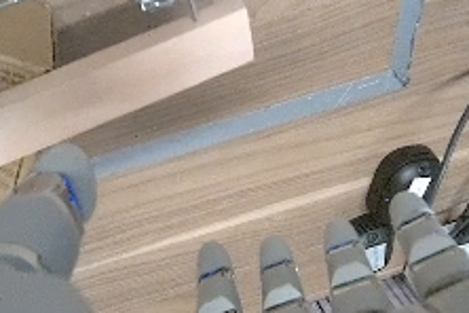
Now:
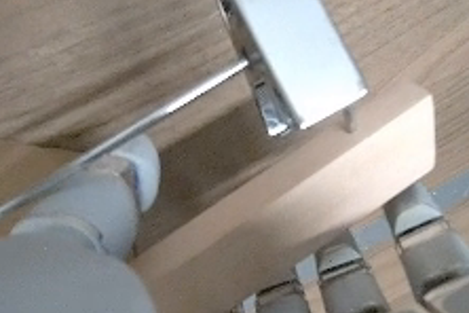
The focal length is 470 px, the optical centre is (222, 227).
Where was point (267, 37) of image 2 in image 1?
out of view
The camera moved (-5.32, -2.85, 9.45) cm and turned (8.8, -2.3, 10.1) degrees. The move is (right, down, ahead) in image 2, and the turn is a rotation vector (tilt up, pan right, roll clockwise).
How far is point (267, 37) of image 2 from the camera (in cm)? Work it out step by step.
In image 1: out of view, so can't triangulate
Depth by eye ≈ 10.4 cm
